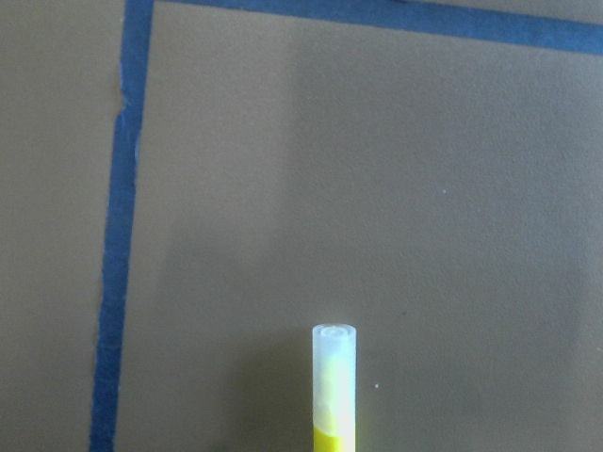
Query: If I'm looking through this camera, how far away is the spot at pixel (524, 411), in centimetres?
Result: Looks like 16.8 cm.
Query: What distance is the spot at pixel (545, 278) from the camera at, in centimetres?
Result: Approximately 16.3 cm.
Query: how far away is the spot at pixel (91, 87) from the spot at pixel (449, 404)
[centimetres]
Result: approx 18.0 cm
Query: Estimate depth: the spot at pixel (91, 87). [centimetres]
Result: I'd estimate 15.9 cm.
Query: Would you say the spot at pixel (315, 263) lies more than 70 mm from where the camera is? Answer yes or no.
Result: Yes
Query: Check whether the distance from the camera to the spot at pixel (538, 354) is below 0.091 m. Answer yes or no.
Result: No
